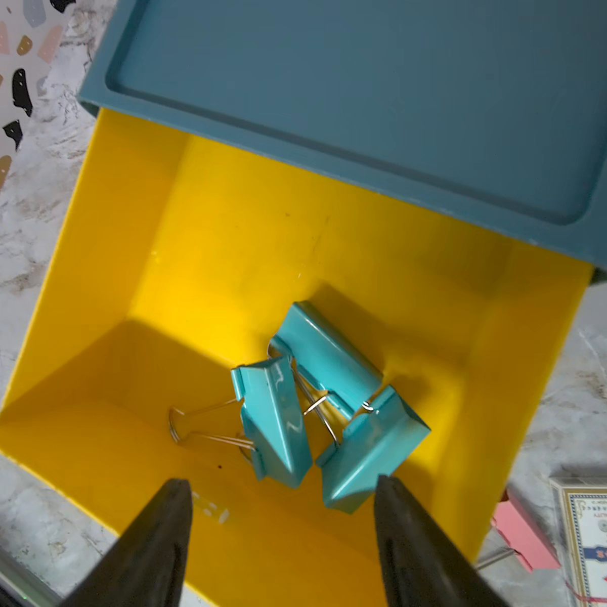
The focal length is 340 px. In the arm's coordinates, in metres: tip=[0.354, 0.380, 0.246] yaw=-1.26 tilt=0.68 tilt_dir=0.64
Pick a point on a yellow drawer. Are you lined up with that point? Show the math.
Yellow drawer: pixel (100, 294)
Where the gripper would land if it went straight down: (323, 443)
Gap right in the image ≈ -0.110 m
Gap up in the image ≈ 0.066 m
Image right, in the arm's axes = (cos(yaw), sin(yaw)) = (cos(-1.26), sin(-1.26)) = (0.306, -0.952)
Image up, in the arm's axes = (-sin(yaw), cos(yaw)) = (0.952, 0.306)
Move = gap right * image right + gap up * image up = -0.110 * (0.306, -0.952) + 0.066 * (0.952, 0.306) = (0.029, 0.125) m
New position = tip + move = (0.354, 0.380) + (0.029, 0.125) = (0.383, 0.505) m
Length of the move = sqrt(0.029^2 + 0.125^2) = 0.128 m
Lined up (within 0.02 m)? 0.128 >= 0.02, so no
